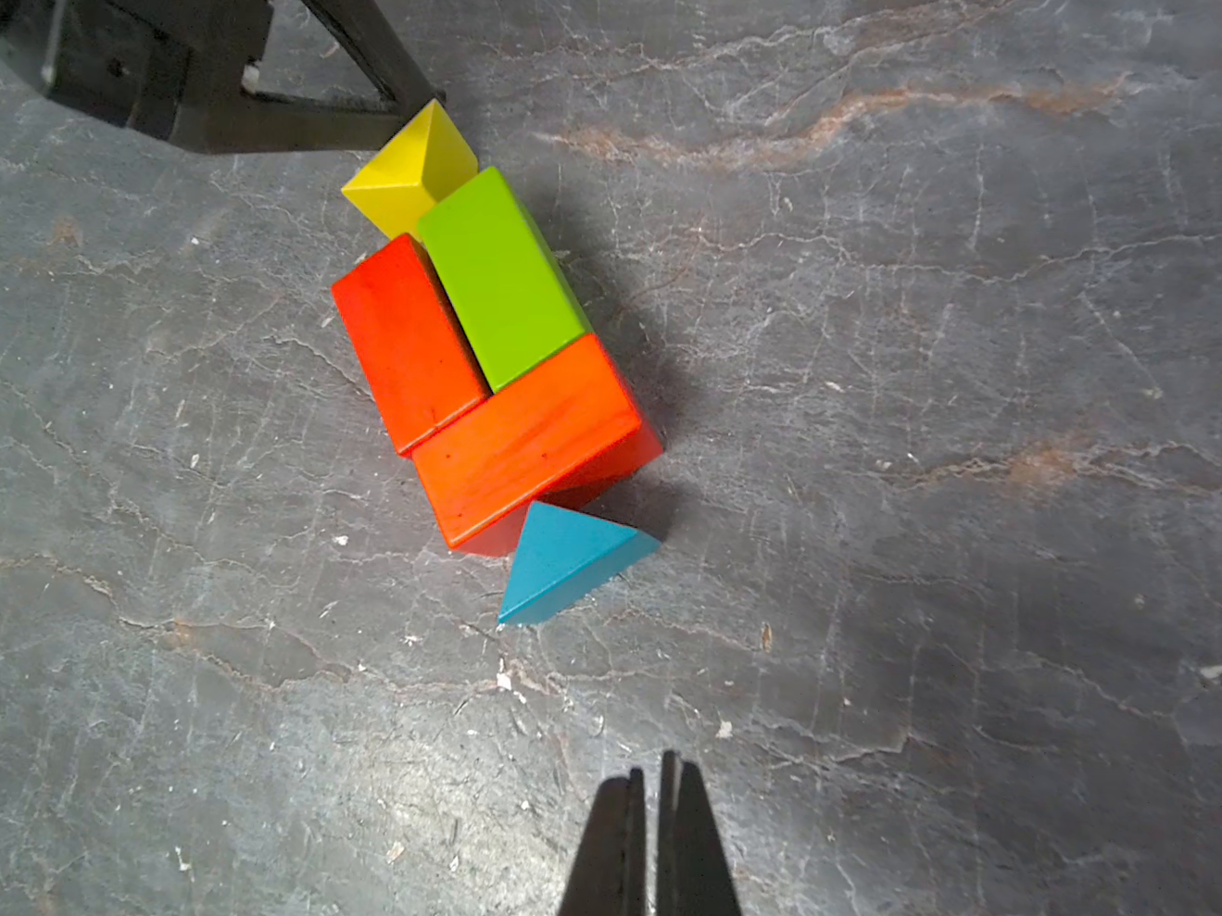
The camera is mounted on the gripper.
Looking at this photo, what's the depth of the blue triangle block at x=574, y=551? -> 0.154 m
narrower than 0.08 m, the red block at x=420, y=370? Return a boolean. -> true
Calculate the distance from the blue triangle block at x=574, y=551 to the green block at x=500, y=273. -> 0.078 m
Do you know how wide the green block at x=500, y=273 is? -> 0.032 m
